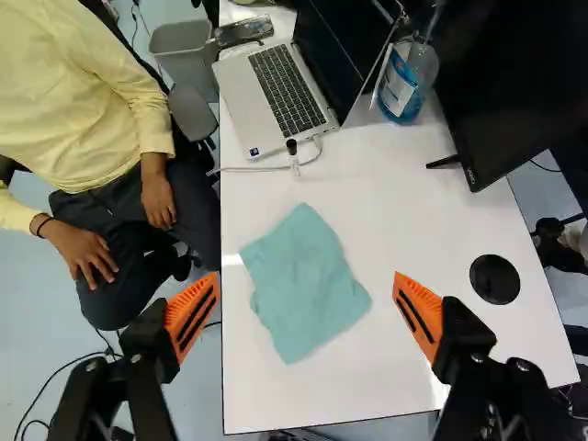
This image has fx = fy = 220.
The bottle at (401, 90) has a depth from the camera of 43.1 cm.
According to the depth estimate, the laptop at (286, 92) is 52.4 cm from the camera.
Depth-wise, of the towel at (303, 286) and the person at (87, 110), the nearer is the towel.
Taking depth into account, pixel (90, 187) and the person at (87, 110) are 22.3 cm apart.
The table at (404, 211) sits 44.1 cm from the camera.
